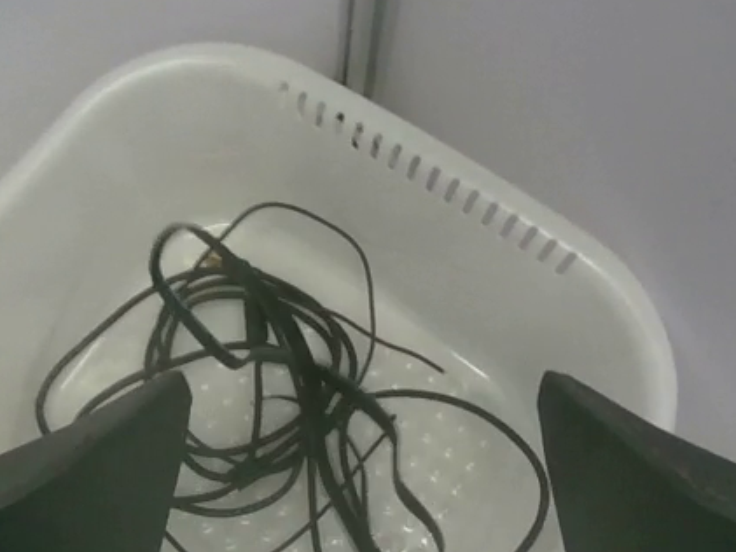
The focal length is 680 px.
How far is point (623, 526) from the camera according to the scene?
10.1cm

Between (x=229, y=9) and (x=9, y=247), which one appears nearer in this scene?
(x=9, y=247)

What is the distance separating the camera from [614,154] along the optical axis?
0.327 m

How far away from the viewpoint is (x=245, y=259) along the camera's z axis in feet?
1.580

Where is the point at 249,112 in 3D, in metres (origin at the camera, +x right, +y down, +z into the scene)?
(-0.069, -0.094, 0.400)

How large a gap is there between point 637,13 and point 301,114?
181 millimetres

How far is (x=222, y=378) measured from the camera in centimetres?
45.3

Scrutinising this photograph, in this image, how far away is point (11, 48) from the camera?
397 mm

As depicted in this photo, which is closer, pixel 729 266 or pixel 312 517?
pixel 729 266

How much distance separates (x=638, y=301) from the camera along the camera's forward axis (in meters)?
0.339

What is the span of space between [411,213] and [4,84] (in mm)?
258

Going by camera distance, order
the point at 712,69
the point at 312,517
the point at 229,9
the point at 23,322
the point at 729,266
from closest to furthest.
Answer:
the point at 712,69 → the point at 729,266 → the point at 23,322 → the point at 312,517 → the point at 229,9

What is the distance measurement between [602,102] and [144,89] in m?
0.238

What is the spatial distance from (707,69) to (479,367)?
0.831 feet

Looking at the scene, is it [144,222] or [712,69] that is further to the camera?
[144,222]

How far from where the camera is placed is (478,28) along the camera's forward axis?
395 mm

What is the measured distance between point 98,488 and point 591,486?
81 millimetres

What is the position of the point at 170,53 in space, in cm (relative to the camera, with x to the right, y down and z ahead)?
(-10.8, -12.2, 38.0)

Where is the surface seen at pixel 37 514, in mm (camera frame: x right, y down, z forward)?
(-41, 30, 83)

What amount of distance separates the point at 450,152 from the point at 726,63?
0.144m

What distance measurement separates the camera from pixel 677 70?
10.74 inches

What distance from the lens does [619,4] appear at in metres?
0.288

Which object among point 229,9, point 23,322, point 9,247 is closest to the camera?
point 9,247
